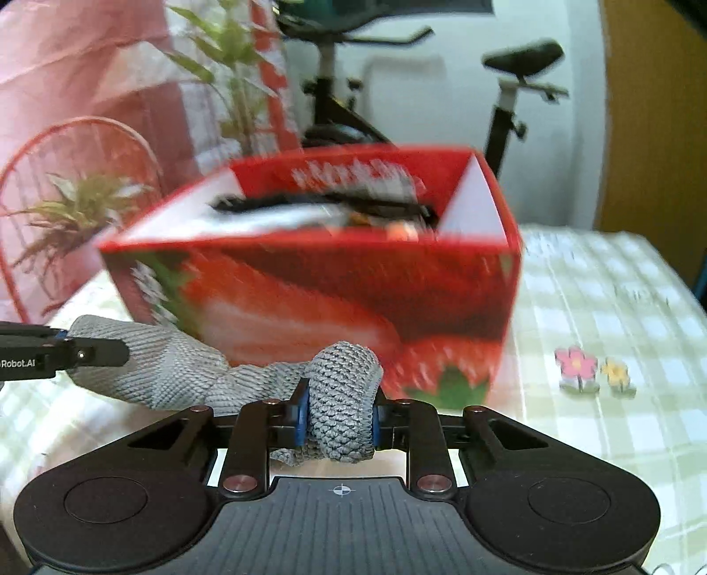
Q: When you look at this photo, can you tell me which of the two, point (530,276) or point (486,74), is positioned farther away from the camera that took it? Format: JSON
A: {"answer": "point (486,74)"}
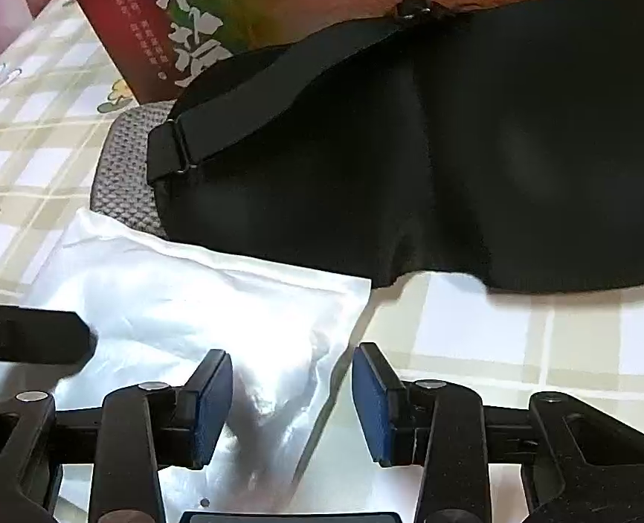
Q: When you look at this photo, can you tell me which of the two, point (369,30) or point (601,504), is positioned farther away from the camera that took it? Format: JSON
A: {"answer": "point (369,30)"}
